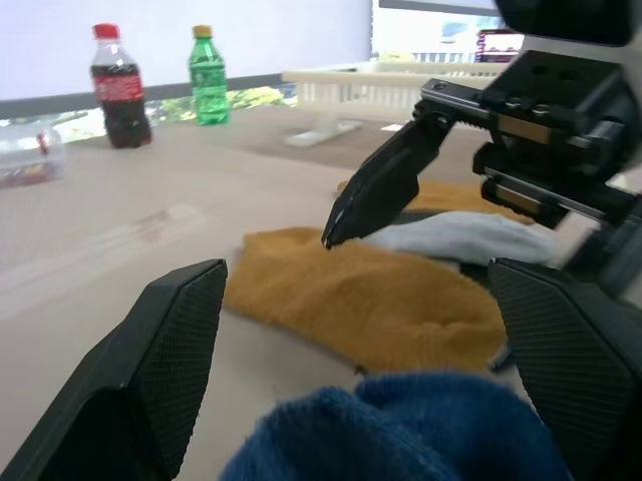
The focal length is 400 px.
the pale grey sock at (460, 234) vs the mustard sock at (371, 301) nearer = the mustard sock
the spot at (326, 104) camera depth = 18.2 inches
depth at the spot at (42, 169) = 17.0 inches
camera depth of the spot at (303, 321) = 7.7 inches
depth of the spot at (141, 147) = 22.2 inches
